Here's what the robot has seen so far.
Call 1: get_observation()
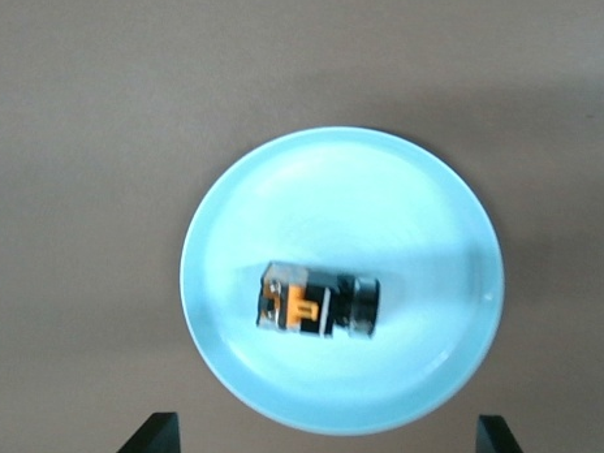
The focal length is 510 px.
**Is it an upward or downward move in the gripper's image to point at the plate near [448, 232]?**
up

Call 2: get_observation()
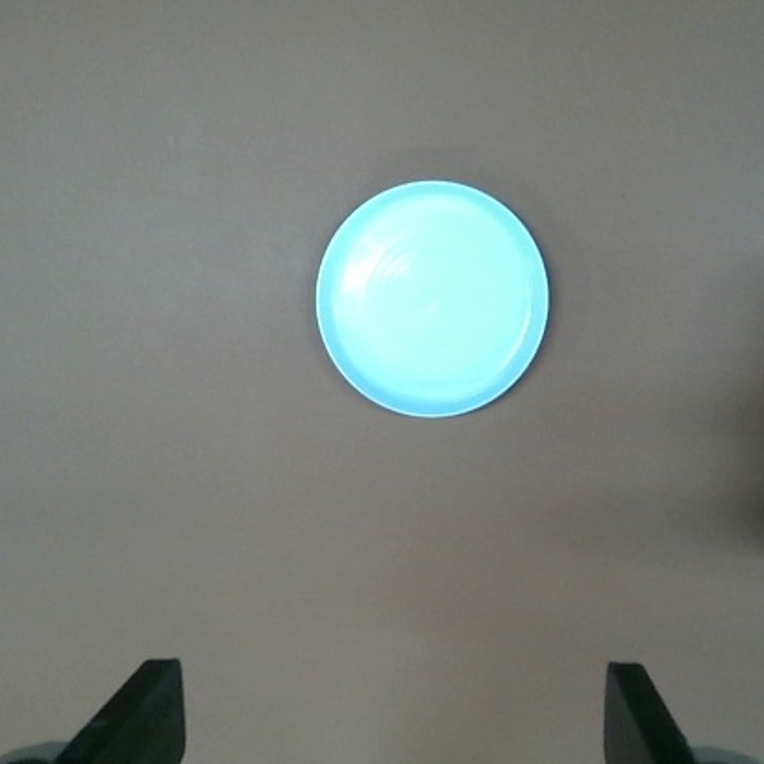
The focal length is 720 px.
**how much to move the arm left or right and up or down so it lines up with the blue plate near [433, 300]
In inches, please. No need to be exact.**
right by 0, up by 5

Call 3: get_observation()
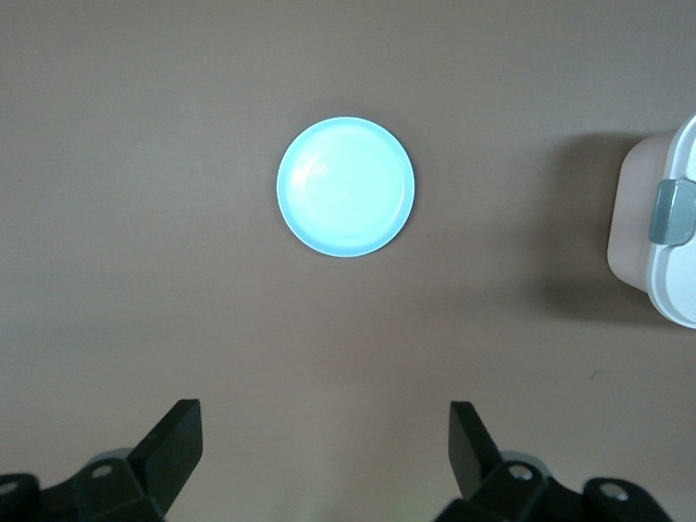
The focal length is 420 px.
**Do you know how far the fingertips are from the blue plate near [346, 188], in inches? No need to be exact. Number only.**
18

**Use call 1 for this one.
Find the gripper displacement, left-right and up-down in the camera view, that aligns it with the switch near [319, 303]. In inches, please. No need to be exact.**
left by 0, up by 1

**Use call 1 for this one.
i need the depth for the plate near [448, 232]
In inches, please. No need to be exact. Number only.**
12

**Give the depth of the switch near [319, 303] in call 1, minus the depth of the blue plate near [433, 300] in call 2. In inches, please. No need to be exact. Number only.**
-12

